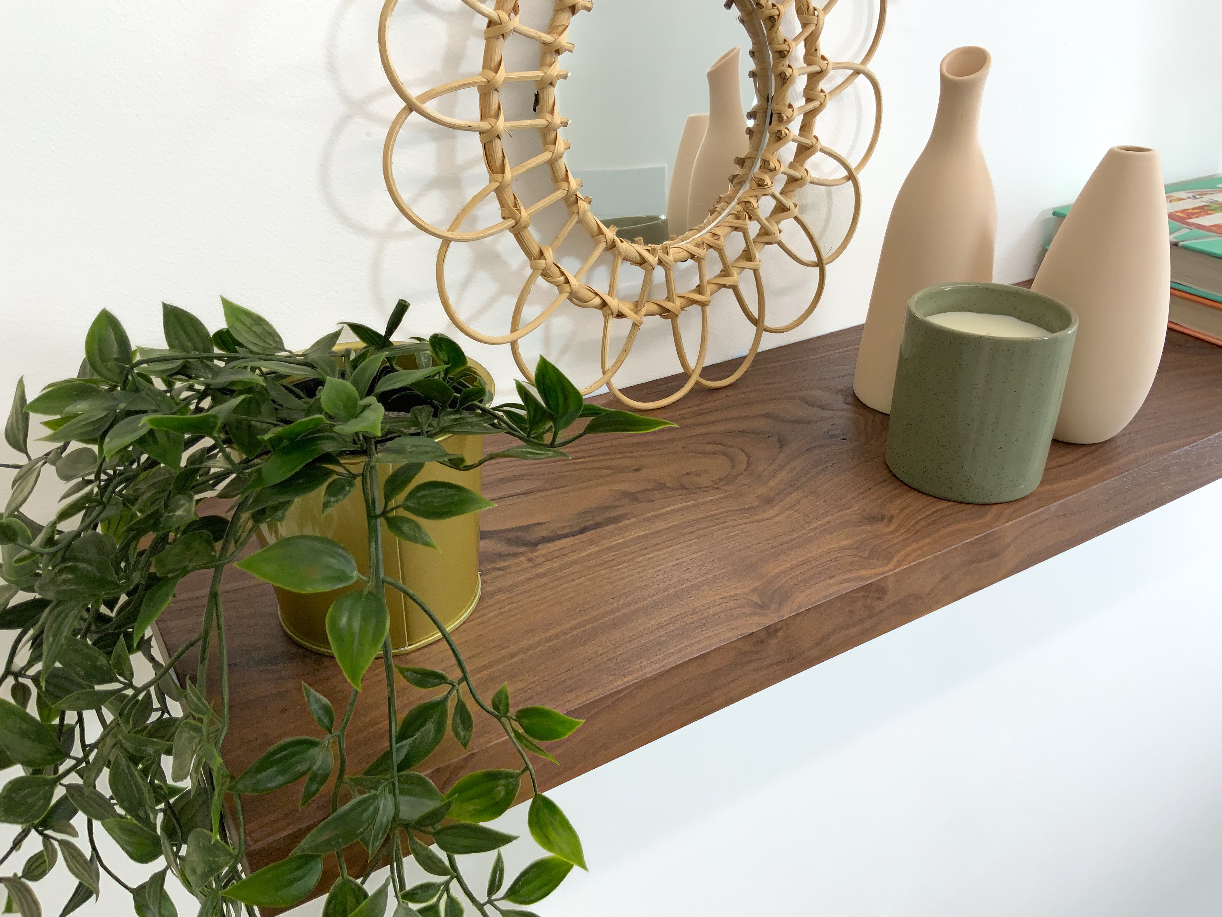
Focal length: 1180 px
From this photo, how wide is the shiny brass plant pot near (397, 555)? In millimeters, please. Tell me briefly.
Just about 101 millimetres.
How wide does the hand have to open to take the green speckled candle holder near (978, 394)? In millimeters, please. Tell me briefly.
My estimate is 84 millimetres.
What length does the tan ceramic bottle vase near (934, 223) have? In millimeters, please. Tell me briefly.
About 208 millimetres, I think.
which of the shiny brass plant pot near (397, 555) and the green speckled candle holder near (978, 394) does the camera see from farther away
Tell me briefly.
The farther one is the green speckled candle holder.
